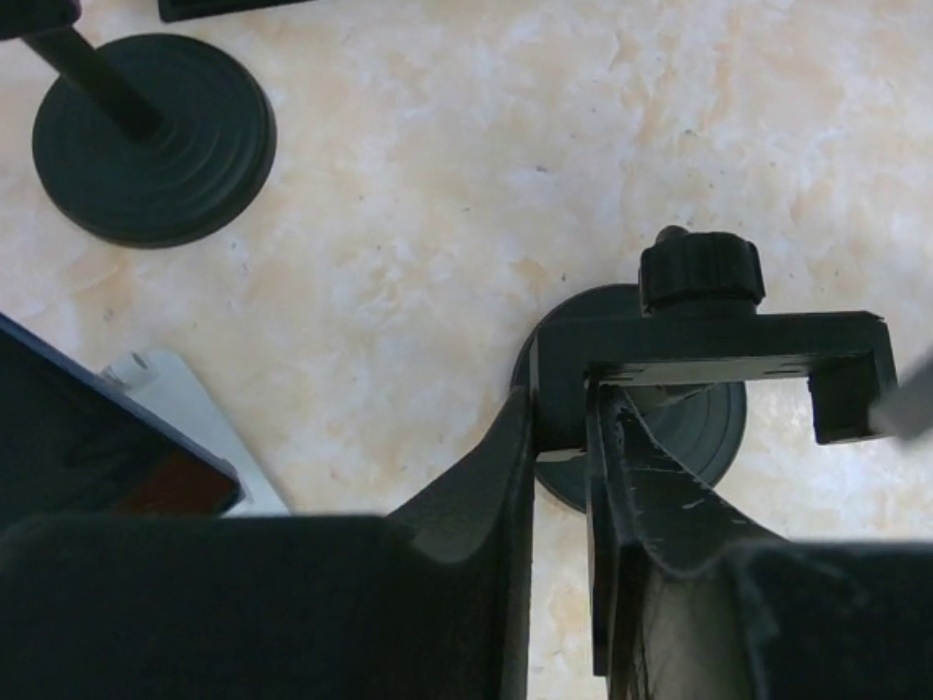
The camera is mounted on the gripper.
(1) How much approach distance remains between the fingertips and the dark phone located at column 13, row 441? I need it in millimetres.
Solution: 24 mm
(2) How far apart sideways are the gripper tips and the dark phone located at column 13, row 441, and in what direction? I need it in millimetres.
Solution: 170 mm to the left
